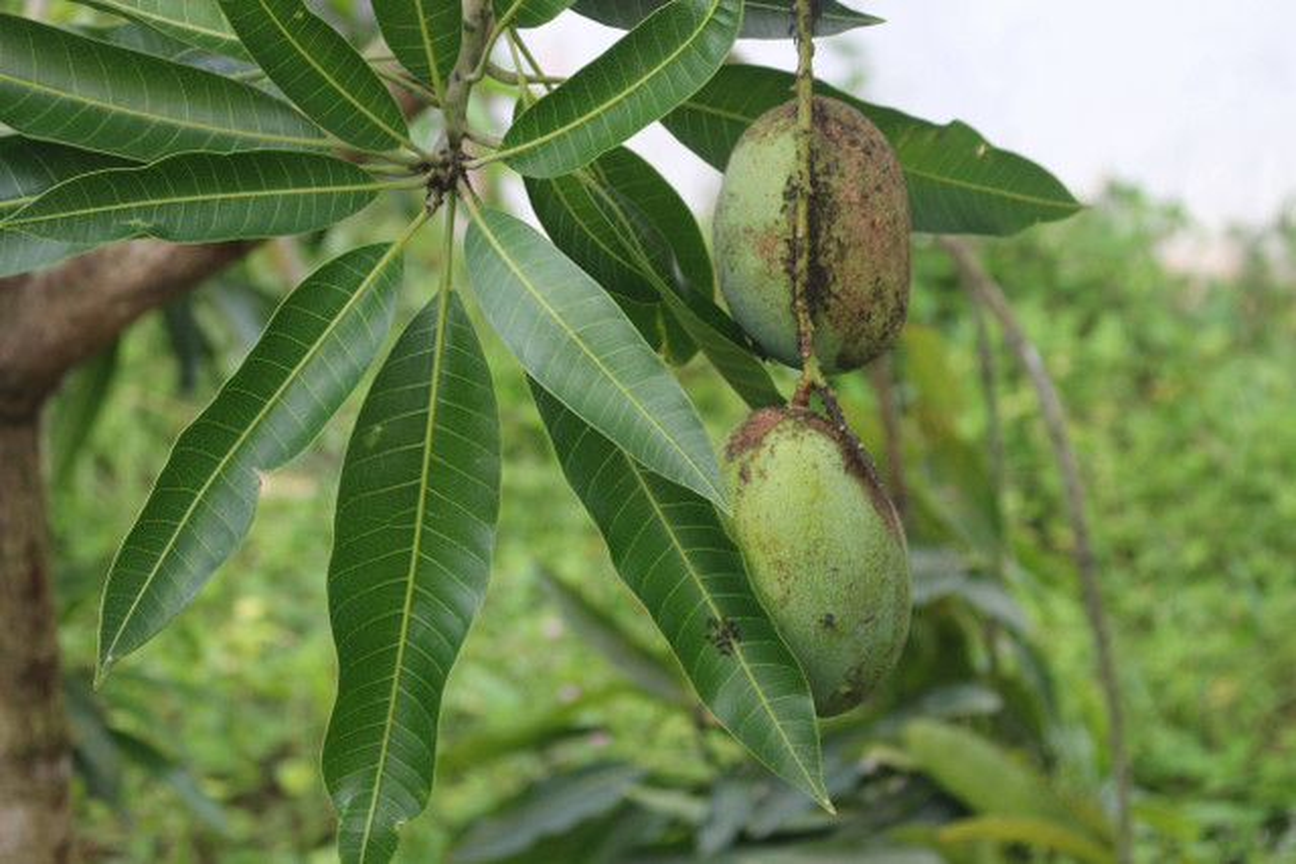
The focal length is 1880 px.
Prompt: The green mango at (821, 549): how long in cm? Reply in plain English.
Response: It's about 10.0 centimetres long.

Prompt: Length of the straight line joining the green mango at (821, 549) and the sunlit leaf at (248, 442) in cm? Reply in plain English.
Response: The distance is about 19.6 centimetres.

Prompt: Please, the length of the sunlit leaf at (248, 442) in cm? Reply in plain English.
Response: close to 17.5 centimetres

